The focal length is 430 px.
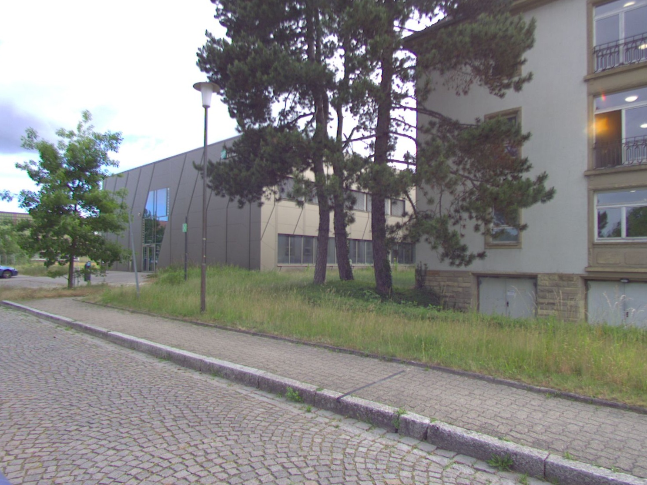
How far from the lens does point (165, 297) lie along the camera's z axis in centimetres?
1216

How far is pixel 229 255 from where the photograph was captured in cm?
3129

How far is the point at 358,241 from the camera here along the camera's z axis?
1455 inches

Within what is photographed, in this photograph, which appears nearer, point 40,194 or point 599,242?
point 599,242

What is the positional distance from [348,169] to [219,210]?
21.9 metres

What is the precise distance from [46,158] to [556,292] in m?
20.9

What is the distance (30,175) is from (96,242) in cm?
462

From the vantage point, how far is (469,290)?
62.6 feet

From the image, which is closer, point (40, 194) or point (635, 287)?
point (635, 287)

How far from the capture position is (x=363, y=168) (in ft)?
42.7

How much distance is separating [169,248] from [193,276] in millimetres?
14301

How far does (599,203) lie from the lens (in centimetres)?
1615

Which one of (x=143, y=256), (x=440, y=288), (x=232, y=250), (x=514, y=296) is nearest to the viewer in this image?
(x=514, y=296)

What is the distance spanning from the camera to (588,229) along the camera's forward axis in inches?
635

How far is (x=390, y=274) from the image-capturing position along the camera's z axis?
59.3ft

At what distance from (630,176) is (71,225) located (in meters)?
20.5

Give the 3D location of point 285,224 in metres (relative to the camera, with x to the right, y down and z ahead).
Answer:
(-2.67, -1.22, 30.70)

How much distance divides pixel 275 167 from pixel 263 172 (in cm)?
55

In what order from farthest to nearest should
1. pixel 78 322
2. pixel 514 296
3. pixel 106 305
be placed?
1. pixel 514 296
2. pixel 106 305
3. pixel 78 322

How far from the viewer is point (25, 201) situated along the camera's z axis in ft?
56.4

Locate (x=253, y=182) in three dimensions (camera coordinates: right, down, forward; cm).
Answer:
(-223, -188, 1387)

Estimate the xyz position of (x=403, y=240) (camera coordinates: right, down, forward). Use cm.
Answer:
(238, -6, 1282)

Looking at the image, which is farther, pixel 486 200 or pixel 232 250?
pixel 232 250
